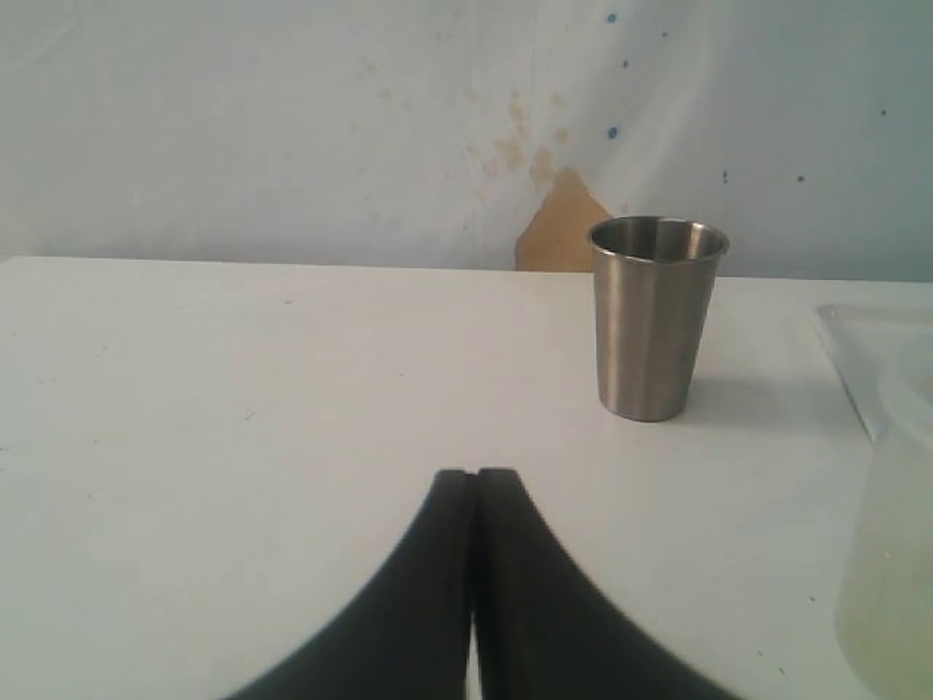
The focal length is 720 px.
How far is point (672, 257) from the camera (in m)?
0.49
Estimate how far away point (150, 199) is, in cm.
75.6
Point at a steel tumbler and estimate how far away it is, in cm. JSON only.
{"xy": [658, 315], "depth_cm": 43.8}
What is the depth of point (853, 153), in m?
0.68
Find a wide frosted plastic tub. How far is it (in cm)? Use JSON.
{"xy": [889, 540], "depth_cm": 27.7}
